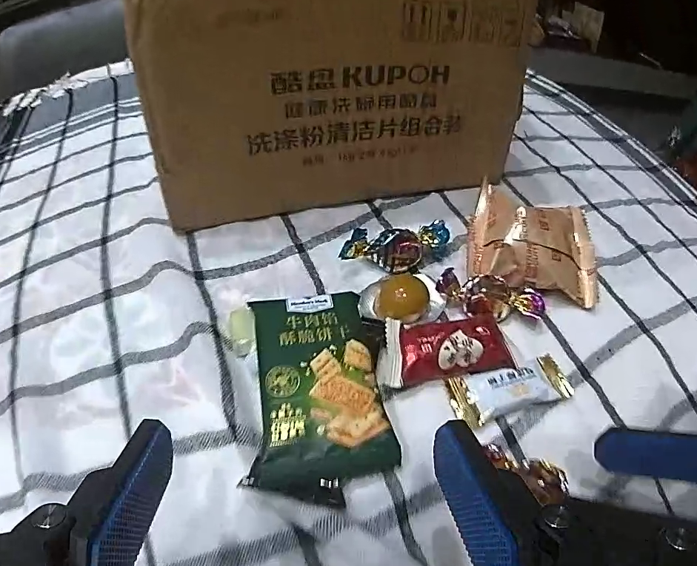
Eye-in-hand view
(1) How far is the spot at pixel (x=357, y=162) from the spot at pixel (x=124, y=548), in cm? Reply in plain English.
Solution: Straight-line distance, the spot at pixel (x=357, y=162) to the spot at pixel (x=124, y=548): 24.0 cm.
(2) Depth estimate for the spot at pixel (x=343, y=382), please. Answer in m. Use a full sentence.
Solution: The z-distance from the camera to the spot at pixel (x=343, y=382) is 0.177 m.
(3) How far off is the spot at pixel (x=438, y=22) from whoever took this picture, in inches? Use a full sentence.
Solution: From where the picture was taken, the spot at pixel (x=438, y=22) is about 8.5 in away.
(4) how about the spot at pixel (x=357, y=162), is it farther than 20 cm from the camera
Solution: Yep
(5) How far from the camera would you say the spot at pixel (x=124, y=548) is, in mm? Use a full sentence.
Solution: Seen from the camera, the spot at pixel (x=124, y=548) lies at a depth of 73 mm.
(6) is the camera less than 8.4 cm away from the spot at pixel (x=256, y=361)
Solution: Nope
